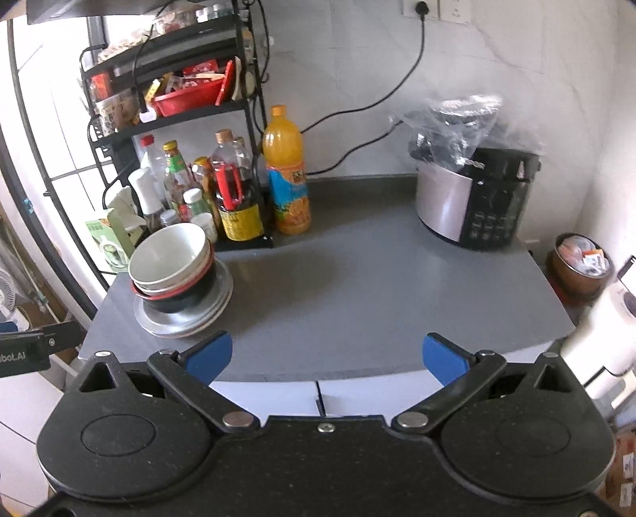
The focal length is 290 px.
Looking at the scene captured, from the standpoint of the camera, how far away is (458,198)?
1.720ft

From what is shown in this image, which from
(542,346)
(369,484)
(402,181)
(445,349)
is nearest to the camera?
(369,484)

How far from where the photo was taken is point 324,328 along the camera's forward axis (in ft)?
1.59

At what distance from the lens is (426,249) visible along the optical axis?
607 mm

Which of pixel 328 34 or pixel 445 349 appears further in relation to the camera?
pixel 328 34

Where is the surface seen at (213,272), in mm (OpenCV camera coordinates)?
(-192, 24, 503)

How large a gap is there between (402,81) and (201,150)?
526 millimetres

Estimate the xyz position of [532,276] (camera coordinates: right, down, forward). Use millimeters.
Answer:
(445, 39, 518)

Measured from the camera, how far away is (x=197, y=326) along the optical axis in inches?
18.03

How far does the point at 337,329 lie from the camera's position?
0.48m

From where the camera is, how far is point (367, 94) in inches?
24.69

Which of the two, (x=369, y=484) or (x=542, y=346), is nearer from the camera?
(x=369, y=484)

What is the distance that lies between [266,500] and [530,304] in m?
0.60

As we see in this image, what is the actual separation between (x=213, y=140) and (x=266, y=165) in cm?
21.0

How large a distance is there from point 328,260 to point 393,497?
1.872 ft

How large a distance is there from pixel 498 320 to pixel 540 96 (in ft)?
2.23

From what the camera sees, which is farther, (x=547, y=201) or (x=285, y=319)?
(x=547, y=201)

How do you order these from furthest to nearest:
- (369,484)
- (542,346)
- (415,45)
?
(415,45)
(542,346)
(369,484)

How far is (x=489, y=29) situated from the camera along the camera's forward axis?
0.49m

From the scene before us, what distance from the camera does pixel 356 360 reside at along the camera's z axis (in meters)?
0.44

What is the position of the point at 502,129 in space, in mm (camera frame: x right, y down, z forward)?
(320, -230, 423)

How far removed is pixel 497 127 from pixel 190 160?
0.71 meters

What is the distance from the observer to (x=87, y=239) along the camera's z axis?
0.99m
